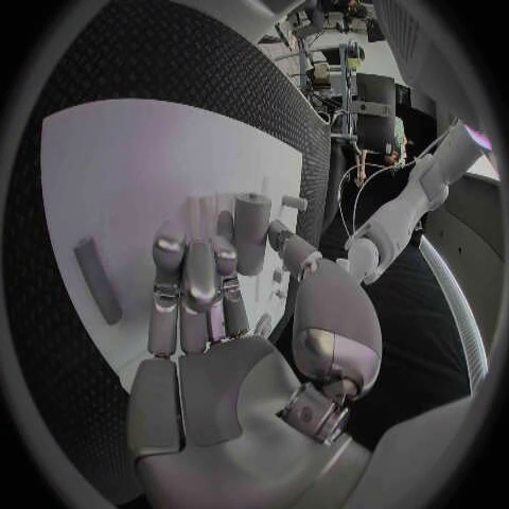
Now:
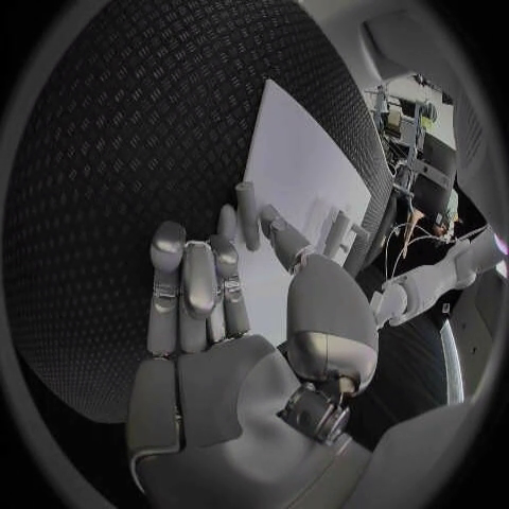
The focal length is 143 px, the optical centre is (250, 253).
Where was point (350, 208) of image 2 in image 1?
[271, 181]
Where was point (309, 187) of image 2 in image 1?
[163, 194]
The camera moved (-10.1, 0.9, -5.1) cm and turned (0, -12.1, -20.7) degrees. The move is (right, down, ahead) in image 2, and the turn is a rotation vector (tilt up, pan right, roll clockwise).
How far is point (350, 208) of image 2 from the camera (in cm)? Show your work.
Same point in image 1: (271, 181)
Lens distortion: too large to triangulate
Depth by eye ≈ 24.9 cm
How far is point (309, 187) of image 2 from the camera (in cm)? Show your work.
Same point in image 1: (163, 194)
Lens distortion: too large to triangulate
Depth by eye ≈ 15.9 cm
